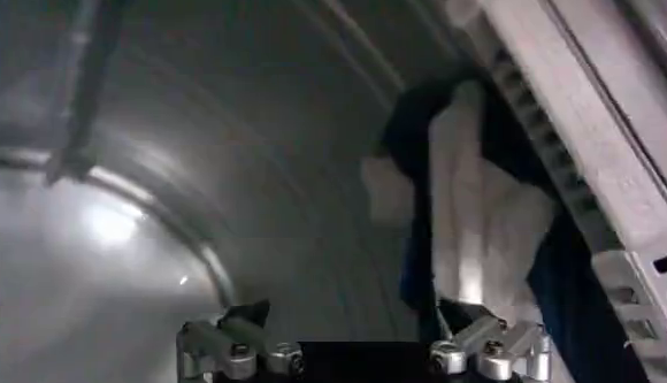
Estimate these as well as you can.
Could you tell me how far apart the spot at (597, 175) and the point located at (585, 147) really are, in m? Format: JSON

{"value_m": 0.013}

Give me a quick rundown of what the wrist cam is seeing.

The camera is looking into a dim, curved metal drum, with a shiny round panel on the left and a pale ridged strip along the right. Dark blue and off-white fabric lies on the right side of the drum. Two metal gripper fingers with dark tips show at the bottom edge.

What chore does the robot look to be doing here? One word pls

Laundry

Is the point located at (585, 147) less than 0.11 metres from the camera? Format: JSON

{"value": false}

